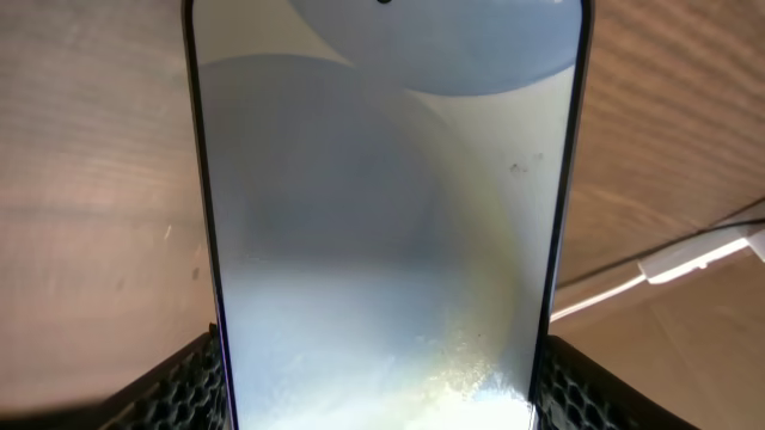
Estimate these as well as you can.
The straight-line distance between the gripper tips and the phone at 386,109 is 2 inches.
